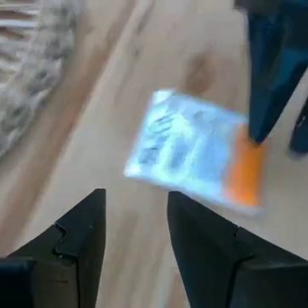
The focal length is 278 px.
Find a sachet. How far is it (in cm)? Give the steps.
Position in the image: (192, 153)
Opposite edges: (140, 129), (261, 170)
Size in pixels = sqrt((261 - 140)^2 + (170 - 129)^2) = 128 px
Physical size ≈ 8.4 cm
Distance = focal length * physical size / size in pixels = 278 * 8.4 / 128 = 18.2 cm
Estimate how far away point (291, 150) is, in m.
0.171
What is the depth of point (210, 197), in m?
0.171
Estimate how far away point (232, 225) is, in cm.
7.6
